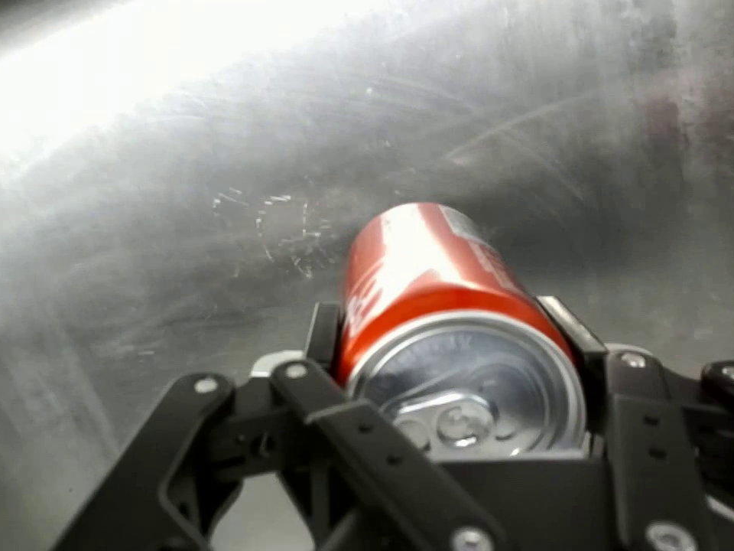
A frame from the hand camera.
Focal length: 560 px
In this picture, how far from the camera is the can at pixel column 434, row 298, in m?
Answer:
0.135 m.
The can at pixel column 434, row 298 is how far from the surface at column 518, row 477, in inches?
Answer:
2.0 in.
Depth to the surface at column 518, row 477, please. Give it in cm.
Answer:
9.2 cm.
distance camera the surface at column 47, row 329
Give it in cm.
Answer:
26.6 cm.
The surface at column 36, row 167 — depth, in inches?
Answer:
9.5 in.
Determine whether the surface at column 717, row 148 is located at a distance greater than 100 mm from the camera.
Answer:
Yes.
